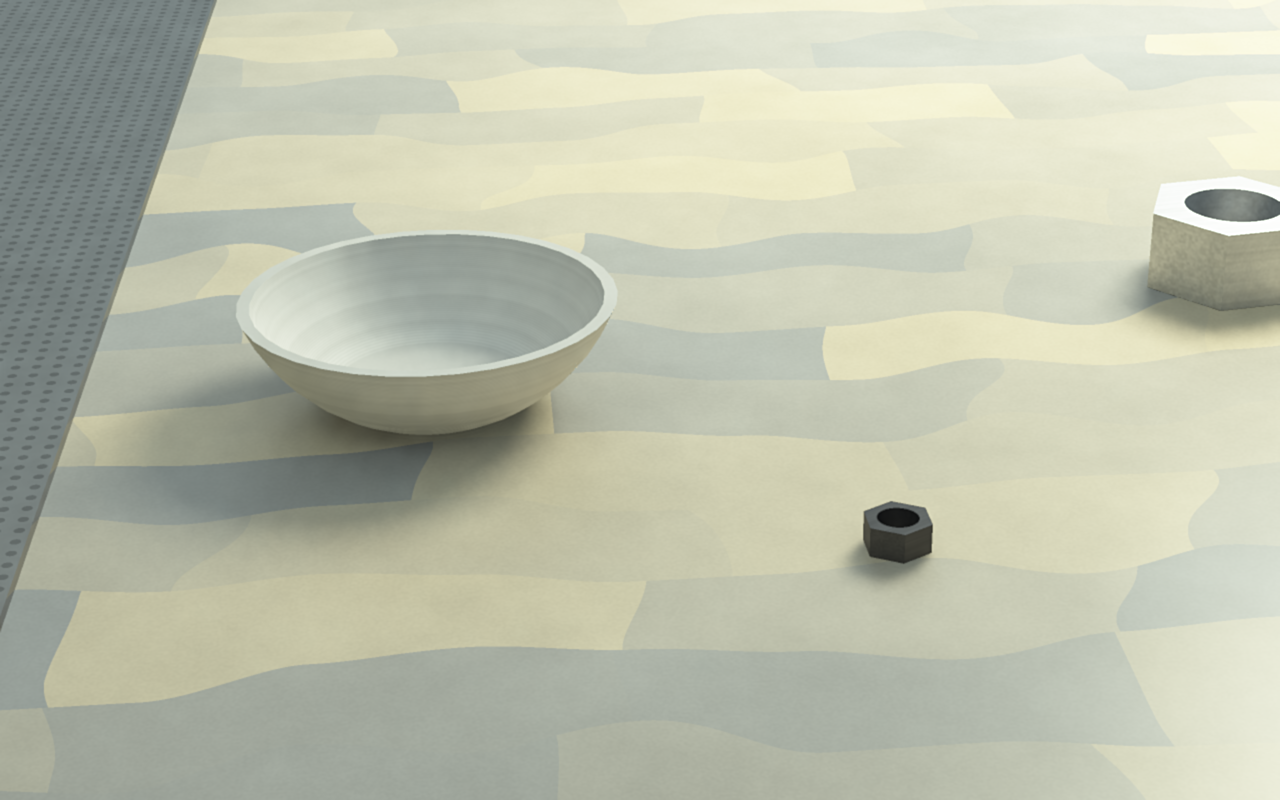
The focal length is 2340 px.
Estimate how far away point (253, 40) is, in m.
0.81
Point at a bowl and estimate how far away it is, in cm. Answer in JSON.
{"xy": [428, 325], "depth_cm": 56.8}
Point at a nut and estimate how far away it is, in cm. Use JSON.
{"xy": [1217, 243], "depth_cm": 58.1}
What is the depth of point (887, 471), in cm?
50.9
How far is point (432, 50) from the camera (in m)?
0.80
